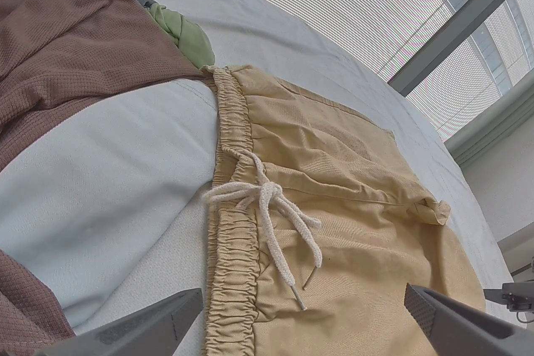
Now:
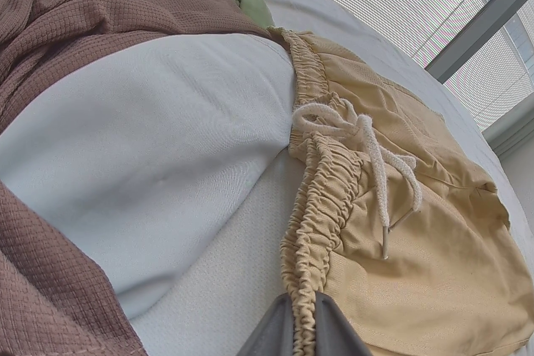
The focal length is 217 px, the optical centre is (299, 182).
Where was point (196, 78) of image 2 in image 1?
[115, 142]
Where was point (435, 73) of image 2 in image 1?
[399, 84]
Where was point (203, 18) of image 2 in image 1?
[129, 75]
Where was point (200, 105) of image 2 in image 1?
[117, 165]
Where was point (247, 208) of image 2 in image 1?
[163, 242]
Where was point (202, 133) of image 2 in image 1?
[119, 189]
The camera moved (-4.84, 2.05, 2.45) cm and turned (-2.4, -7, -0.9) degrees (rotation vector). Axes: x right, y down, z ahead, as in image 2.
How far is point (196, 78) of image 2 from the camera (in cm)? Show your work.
Same point in image 1: (115, 142)
Lens distortion: too large to triangulate
Estimated depth ≈ 9.5 cm
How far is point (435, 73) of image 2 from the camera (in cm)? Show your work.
Same point in image 1: (399, 84)
Lens distortion: too large to triangulate
Estimated depth ≈ 114.1 cm
